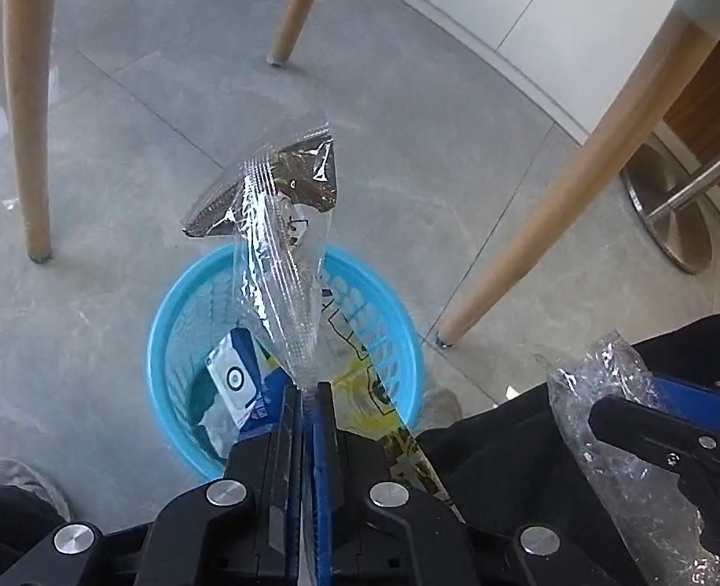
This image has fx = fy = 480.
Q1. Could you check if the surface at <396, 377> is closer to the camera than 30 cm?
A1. no

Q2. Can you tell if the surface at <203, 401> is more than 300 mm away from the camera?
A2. yes

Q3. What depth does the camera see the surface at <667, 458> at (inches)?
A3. roughly 5.1 in

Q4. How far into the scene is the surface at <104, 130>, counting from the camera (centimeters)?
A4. roughly 72.6 cm

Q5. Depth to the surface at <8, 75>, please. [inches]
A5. roughly 12.0 in

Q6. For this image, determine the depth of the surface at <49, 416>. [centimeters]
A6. roughly 53.1 cm

